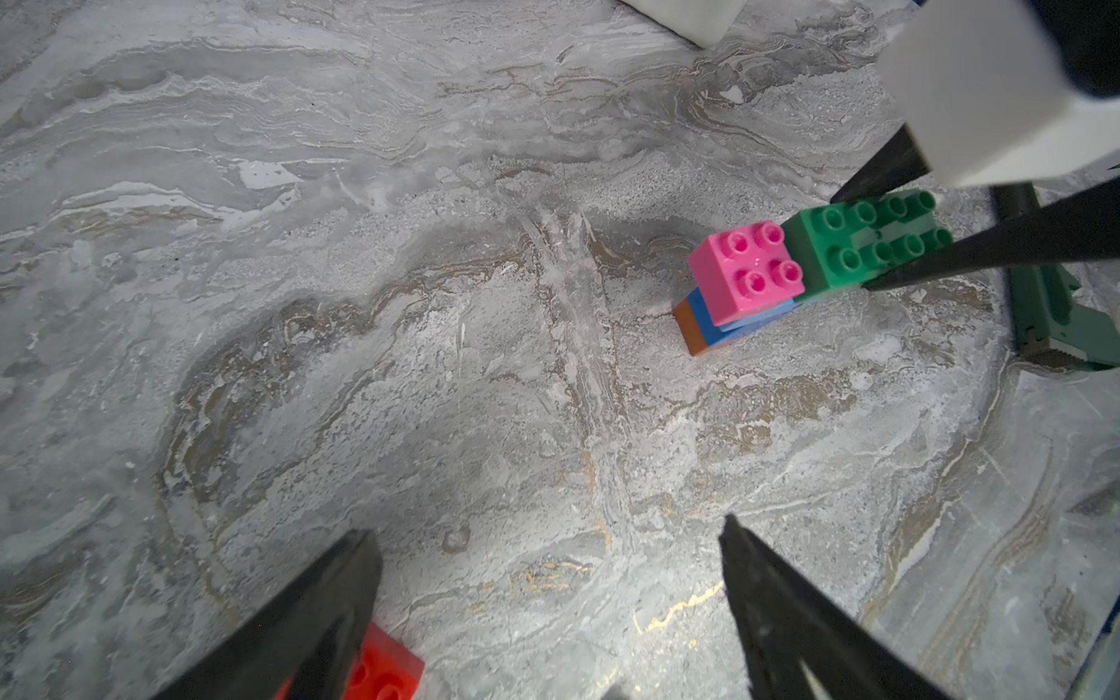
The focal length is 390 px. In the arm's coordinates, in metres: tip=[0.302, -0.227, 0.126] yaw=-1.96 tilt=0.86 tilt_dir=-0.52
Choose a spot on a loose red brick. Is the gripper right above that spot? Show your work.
Loose red brick: pixel (388, 665)
Where the gripper would land: (518, 525)
Offset right in the picture ≈ -0.053 m
Offset up in the picture ≈ -0.049 m
Picture right, in the arm's axes = (cos(yaw), sin(yaw)) = (cos(-1.96), sin(-1.96)) = (-0.379, -0.925)
Picture up, in the arm's axes = (-sin(yaw), cos(yaw)) = (0.925, -0.379)
Move = offset right × picture right + offset up × picture up = -0.053 × (-0.379, -0.925) + (-0.049) × (0.925, -0.379) = (-0.025, 0.068) m
Target = tip + move = (0.302, -0.227) + (-0.025, 0.068) = (0.277, -0.159) m
Distance to move = √((-0.025)² + 0.068²) = 0.072 m
Lined up (within 0.02 m)? 0.072 ≥ 0.02, so no
